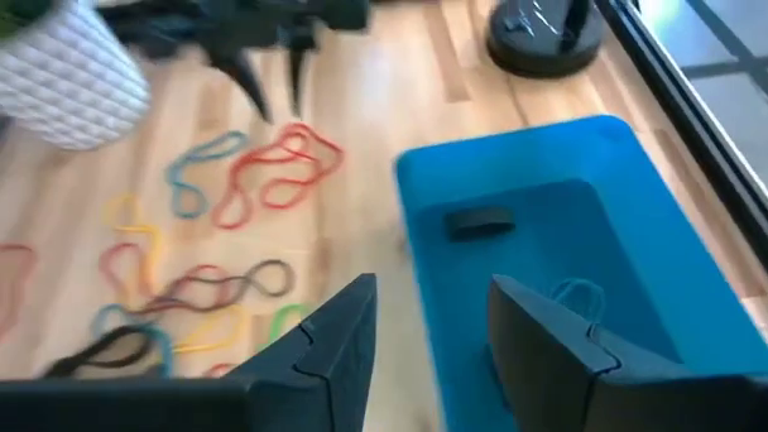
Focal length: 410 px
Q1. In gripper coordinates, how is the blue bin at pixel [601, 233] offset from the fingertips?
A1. right by 15.8 cm; down by 7.1 cm; forward by 22.3 cm

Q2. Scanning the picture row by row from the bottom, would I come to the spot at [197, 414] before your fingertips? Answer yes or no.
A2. yes

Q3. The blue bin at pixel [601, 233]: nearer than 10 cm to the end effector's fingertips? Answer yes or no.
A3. no

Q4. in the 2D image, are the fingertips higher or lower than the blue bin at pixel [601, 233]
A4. lower

